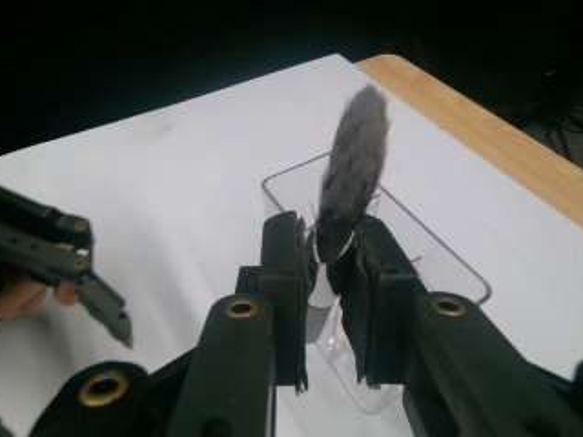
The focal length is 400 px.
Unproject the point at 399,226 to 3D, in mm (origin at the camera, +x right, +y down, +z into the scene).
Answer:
(64, 5, 235)

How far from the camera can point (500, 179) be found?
0.388 meters

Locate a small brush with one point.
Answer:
(354, 168)

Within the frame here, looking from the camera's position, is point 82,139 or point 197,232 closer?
point 197,232

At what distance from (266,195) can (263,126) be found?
0.229 metres

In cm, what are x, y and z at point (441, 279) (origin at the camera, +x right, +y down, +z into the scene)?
(8.3, 3.4, 21.9)

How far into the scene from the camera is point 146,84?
728 millimetres

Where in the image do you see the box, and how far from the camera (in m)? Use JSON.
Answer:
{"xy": [438, 250], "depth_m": 0.215}

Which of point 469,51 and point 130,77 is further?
point 469,51

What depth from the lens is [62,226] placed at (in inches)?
8.13

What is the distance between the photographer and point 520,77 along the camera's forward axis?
1.410 metres

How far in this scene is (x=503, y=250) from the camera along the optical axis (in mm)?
332

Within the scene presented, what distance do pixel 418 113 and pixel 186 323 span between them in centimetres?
34.4

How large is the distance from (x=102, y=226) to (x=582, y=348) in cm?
38.8

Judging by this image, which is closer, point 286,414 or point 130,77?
point 286,414

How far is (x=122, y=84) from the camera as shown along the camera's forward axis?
70.3cm

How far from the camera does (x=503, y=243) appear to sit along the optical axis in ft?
1.109

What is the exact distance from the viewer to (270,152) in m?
0.417

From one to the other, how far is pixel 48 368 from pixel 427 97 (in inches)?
19.63
